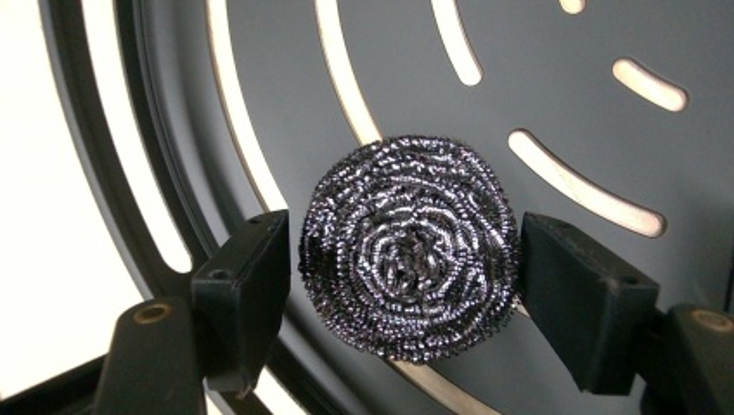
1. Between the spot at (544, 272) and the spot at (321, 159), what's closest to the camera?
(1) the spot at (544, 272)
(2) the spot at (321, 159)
(1)
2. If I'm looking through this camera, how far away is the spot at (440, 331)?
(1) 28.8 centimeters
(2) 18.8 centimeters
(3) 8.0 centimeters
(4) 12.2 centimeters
(3)
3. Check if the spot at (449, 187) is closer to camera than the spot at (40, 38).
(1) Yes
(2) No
(1)
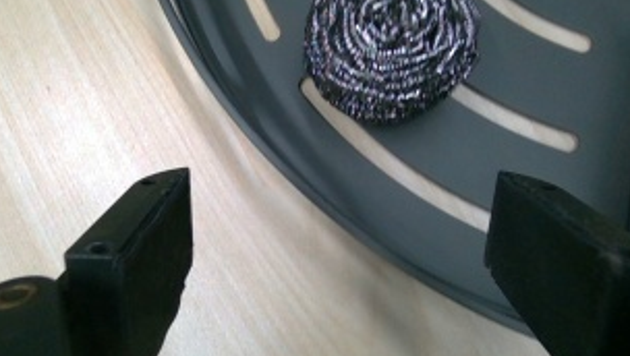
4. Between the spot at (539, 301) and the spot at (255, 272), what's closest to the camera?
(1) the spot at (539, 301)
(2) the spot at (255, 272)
(1)
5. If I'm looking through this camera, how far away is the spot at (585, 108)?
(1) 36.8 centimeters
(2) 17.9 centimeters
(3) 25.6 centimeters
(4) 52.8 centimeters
(2)
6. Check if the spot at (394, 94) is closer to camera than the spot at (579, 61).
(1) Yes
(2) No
(1)
